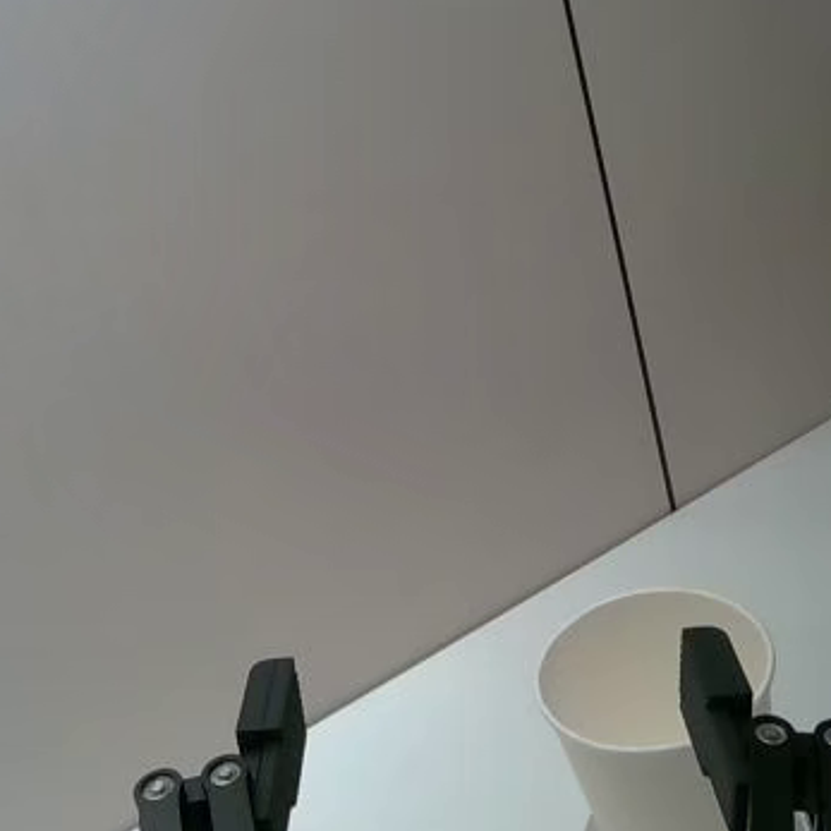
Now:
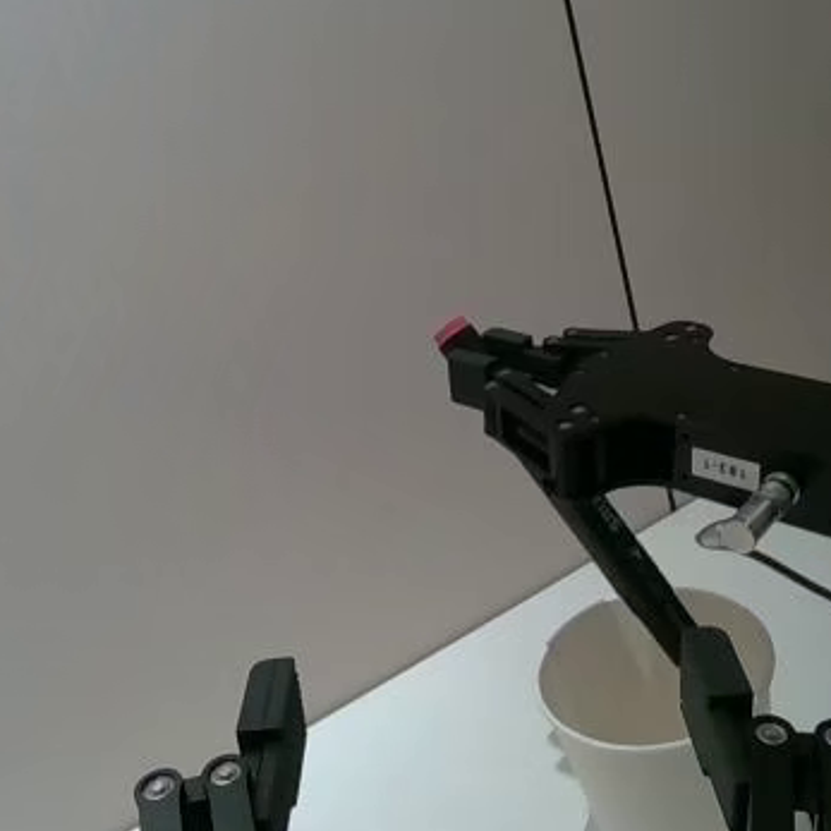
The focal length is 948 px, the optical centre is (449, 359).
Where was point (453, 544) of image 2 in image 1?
[453, 545]
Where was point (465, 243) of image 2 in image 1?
[465, 245]
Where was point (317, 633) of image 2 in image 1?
[317, 634]
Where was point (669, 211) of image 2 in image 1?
[669, 213]
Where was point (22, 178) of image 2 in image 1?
[24, 181]
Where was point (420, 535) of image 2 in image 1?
[420, 536]
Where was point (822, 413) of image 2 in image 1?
moved
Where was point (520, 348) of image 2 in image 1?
moved
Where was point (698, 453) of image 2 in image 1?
moved
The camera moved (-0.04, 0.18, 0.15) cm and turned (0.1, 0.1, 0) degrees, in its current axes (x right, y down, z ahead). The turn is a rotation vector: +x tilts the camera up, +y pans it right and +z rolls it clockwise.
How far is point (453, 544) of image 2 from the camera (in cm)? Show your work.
Same point in image 1: (453, 545)
Lens distortion: small
With the camera's turn undone = (453, 545) rotated by (-0.1, -0.1, 0) degrees = (451, 547)
Disparity in y = 547 - 544 = 3 px, too small to triangulate
Depth ≈ 55.7 cm
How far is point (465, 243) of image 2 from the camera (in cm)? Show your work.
Same point in image 1: (465, 245)
Lens distortion: small
With the camera's turn undone = (465, 245) rotated by (-0.1, -0.1, 0) degrees = (463, 247)
Disparity in y = 247 - 243 = 4 px, too small to triangulate
Depth ≈ 52.3 cm
